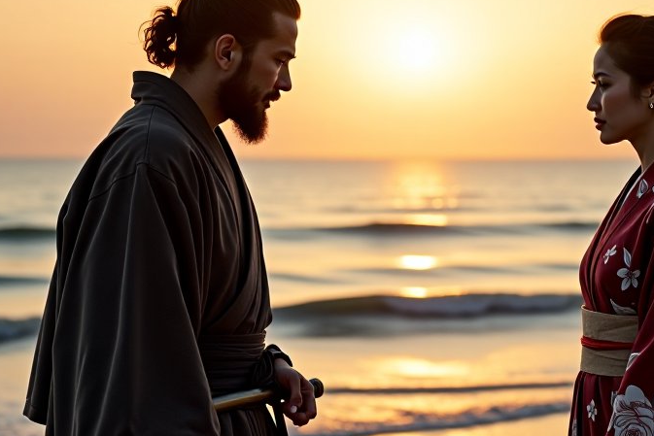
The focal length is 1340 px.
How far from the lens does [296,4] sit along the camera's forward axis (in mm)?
2249

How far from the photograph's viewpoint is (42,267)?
59.9ft

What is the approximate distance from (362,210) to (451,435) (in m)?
27.9

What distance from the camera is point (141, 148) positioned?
2.05 metres

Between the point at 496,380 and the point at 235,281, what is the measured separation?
6953mm

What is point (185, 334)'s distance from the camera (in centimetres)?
199

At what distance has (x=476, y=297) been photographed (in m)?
14.0

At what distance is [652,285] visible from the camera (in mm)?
2315

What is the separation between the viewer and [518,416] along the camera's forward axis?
7.05 m

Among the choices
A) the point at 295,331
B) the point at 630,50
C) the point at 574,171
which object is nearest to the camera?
the point at 630,50

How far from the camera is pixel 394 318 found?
13048 mm

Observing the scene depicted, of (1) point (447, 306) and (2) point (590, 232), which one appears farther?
(2) point (590, 232)

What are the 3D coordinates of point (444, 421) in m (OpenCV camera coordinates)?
(0.60, 1.05, 6.85)

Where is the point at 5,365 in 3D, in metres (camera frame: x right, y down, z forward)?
(-2.28, 1.05, 9.67)

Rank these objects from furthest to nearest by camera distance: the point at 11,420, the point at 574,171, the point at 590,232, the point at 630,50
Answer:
the point at 574,171 > the point at 590,232 > the point at 11,420 > the point at 630,50

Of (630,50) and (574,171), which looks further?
(574,171)

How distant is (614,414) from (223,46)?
0.91 m

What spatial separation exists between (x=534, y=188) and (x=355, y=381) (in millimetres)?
40146

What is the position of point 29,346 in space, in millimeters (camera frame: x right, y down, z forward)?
(-2370, 1027, 10881)

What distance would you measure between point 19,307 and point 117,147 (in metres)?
12.2

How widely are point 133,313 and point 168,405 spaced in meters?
0.14

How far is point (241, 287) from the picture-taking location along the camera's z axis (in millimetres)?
2192
